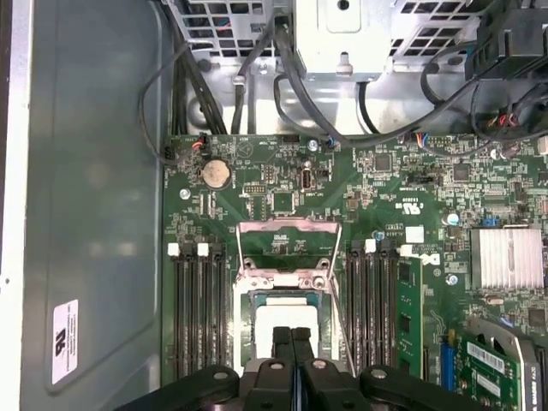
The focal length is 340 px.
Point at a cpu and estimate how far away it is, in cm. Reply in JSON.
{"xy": [272, 313], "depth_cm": 23.7}
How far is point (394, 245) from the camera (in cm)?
24.1
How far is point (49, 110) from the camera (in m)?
0.121
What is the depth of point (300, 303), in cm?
23.9
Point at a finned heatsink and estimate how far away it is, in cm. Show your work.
Pixel: (505, 257)
Endpoints: (508, 229), (508, 288)
Size in the image = 288 − 229 = 59 px
Actual size ≈ 4.1 cm
Depth = focal length × actual size ÷ size in the image = 340 × 4.1 ÷ 59 = 23.6 cm
